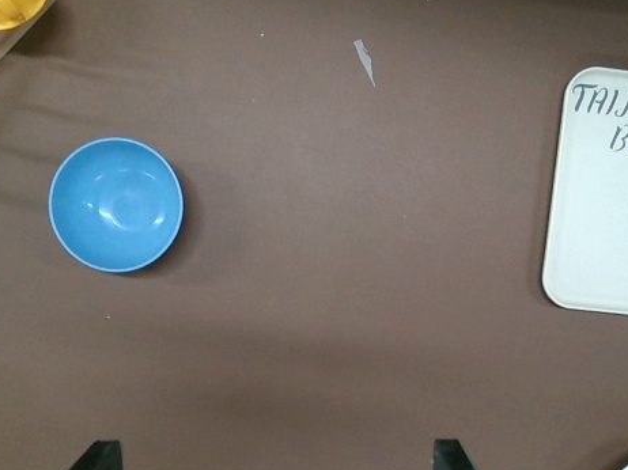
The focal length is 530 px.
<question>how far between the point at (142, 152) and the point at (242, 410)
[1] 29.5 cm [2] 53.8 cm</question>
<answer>[1] 29.5 cm</answer>
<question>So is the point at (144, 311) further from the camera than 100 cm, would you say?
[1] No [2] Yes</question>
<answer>[1] No</answer>
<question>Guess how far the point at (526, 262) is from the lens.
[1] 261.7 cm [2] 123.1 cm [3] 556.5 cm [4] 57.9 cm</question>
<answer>[4] 57.9 cm</answer>
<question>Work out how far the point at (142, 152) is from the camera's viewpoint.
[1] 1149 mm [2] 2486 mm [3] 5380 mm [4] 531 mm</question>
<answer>[4] 531 mm</answer>
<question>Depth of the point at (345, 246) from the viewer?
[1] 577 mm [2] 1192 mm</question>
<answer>[1] 577 mm</answer>
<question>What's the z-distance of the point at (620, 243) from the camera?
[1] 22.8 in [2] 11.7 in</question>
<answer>[1] 22.8 in</answer>
